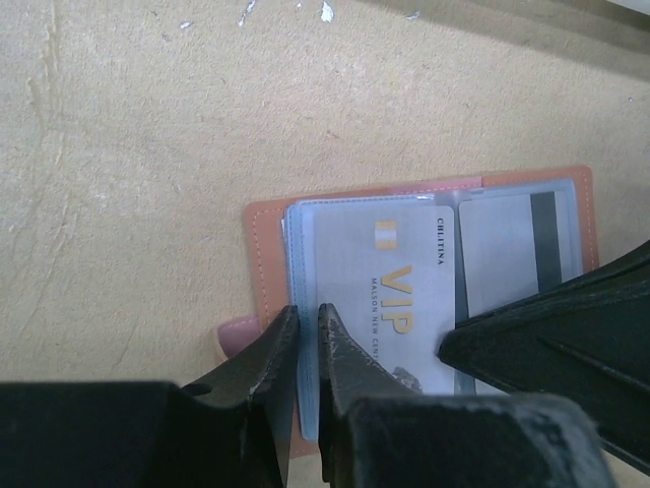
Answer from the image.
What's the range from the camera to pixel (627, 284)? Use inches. Around 4.8 inches.
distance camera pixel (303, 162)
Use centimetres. About 15.4 centimetres from the camera.
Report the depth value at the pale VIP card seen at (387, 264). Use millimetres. Its depth is about 156 millimetres.
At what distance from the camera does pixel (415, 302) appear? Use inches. It's about 6.2 inches away.
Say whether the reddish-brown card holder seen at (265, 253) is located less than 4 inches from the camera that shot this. No.
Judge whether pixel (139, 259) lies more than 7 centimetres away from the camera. Yes.
